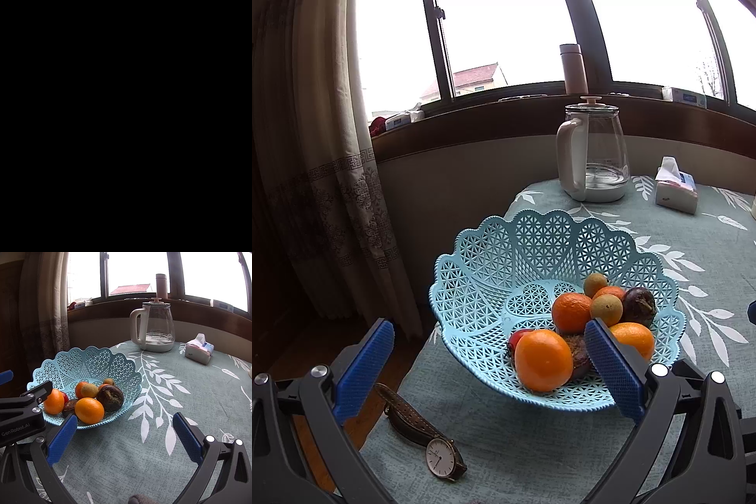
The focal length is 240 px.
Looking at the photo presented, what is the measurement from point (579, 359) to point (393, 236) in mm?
876

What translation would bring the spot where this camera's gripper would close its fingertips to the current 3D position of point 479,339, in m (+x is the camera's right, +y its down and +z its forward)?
(-0.009, 0.033, 0.050)

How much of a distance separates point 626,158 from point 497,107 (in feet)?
1.302

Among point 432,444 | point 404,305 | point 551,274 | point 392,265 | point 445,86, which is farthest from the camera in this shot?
point 404,305

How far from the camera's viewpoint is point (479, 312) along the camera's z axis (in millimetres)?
209

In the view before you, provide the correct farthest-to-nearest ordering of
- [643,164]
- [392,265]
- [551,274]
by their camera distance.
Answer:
1. [392,265]
2. [643,164]
3. [551,274]

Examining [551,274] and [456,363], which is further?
[551,274]

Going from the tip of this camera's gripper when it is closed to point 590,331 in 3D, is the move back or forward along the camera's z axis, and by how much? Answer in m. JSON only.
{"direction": "back", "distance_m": 0.025}

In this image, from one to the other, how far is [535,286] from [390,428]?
196mm

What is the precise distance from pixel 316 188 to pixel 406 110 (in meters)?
0.477

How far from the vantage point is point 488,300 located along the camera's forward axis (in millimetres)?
225

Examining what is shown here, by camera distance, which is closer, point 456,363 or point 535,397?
point 535,397

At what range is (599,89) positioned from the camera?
0.603m

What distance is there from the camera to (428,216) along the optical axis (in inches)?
34.12

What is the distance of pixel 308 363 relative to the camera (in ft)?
3.008

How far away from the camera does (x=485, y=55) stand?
64.9cm

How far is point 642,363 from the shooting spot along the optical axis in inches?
2.88

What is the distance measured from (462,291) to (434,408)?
105 mm

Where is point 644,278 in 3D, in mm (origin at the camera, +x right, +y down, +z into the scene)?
(145, 27, 214)

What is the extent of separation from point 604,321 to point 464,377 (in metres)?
0.118

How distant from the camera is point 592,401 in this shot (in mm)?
116

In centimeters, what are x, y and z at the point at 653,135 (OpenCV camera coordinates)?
(42.7, -32.8, 51.7)

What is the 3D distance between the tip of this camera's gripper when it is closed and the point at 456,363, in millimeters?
89

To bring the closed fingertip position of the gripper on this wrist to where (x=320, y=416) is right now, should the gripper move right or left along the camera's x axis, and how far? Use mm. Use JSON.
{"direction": "left", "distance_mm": 41}

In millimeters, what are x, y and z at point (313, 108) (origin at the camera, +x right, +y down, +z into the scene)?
(-725, -569, 575)

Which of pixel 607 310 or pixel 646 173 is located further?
pixel 646 173

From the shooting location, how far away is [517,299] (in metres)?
0.235
